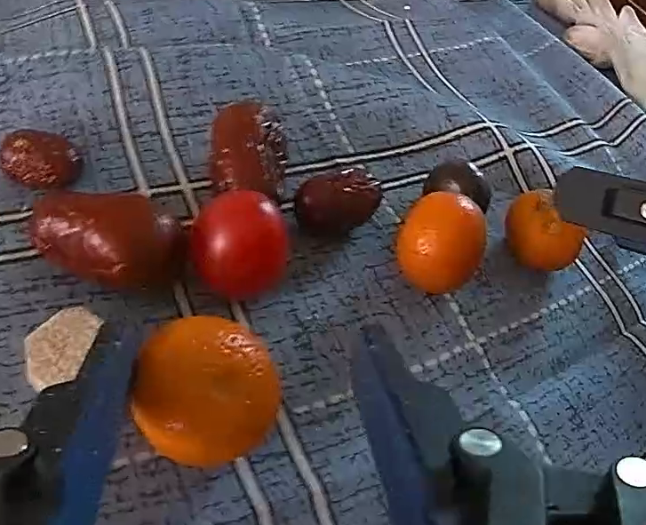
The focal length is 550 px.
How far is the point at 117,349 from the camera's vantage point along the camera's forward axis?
0.103 m

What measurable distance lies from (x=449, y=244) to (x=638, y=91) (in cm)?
25.8

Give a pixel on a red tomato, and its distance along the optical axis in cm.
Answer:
[240,243], 14.5 cm

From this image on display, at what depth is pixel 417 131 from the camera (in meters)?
0.228

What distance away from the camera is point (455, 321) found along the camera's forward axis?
177 millimetres

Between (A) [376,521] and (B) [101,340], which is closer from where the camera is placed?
(B) [101,340]

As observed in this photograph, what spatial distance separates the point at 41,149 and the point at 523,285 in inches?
6.93

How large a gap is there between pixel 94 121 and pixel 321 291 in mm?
105

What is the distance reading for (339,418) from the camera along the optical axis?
146 millimetres

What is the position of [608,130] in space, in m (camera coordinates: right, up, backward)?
(0.172, 0.072, -0.286)

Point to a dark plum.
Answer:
[458,183]

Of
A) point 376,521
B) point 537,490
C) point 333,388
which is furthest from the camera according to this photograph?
point 333,388

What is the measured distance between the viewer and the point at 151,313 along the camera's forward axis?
0.151 meters

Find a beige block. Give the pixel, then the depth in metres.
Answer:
(62, 347), 0.120 metres

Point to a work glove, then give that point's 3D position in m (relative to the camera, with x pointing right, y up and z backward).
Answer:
[616,36], at (0.215, 0.150, -0.325)

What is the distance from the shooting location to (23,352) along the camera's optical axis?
0.432ft

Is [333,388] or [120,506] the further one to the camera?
[333,388]

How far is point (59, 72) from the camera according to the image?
0.588 feet

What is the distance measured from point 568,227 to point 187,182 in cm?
13.8

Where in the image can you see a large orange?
(207, 392)

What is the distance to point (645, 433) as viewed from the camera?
0.532ft

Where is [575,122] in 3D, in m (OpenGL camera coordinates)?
(0.141, 0.072, -0.270)
